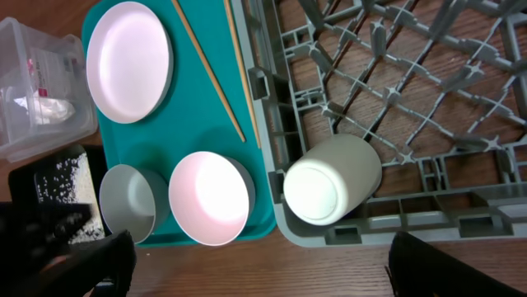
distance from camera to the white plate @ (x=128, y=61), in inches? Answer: 17.1in
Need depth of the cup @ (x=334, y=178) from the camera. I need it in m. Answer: 0.202m
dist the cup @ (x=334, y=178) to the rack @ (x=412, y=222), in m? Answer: 0.078m
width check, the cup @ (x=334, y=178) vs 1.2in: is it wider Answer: Yes
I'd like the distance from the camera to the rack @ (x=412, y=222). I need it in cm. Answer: 21.5cm
